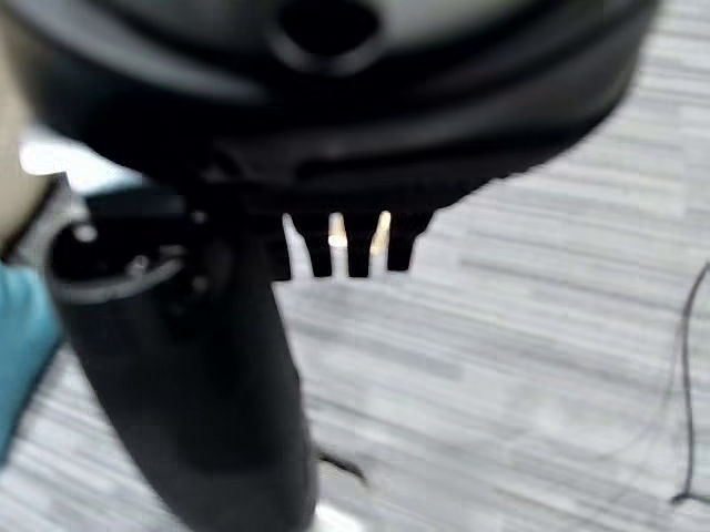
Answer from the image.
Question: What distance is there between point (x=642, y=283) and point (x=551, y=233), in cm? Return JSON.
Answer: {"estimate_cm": 17.4}

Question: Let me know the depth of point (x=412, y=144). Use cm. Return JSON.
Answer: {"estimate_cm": 5.5}

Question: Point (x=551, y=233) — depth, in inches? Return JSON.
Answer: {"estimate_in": 26.1}

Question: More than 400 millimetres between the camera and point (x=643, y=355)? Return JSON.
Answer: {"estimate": true}

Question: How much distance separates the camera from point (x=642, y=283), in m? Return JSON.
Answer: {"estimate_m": 0.607}

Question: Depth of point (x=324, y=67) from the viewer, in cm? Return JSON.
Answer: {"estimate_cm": 4.5}

